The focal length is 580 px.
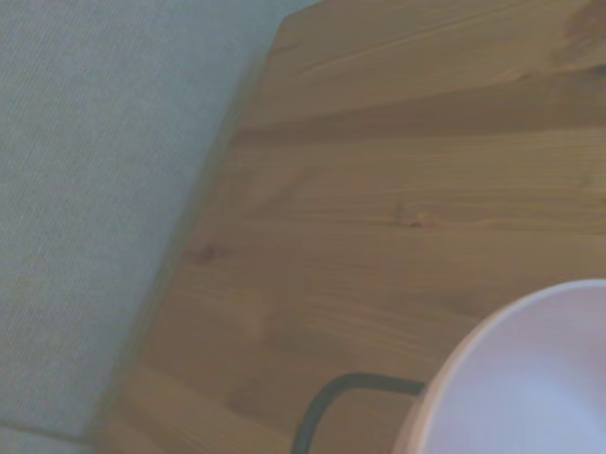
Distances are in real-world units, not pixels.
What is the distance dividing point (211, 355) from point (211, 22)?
1.269ft

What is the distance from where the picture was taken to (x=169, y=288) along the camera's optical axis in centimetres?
52.1

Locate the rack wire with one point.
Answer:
(327, 402)

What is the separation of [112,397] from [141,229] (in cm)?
17.2

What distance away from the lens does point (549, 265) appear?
26.9 centimetres

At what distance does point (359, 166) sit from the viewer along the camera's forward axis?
39.9cm

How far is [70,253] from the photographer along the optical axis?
565mm

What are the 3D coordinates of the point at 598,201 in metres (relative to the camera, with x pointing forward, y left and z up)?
(0.265, -0.134, 0.013)

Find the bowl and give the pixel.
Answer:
(530, 378)

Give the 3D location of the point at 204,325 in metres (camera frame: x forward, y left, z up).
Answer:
(0.455, 0.076, -0.075)

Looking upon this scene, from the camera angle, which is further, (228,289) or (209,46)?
(209,46)

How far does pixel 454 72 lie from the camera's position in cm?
37.0

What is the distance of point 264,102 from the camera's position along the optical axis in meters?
0.54

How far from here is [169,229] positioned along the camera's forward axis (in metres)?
0.63

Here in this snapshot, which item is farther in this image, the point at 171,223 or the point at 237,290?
the point at 171,223

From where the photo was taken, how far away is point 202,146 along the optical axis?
0.64 metres

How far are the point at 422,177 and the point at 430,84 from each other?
0.07 m

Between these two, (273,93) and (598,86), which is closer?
(598,86)

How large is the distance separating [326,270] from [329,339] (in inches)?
1.89
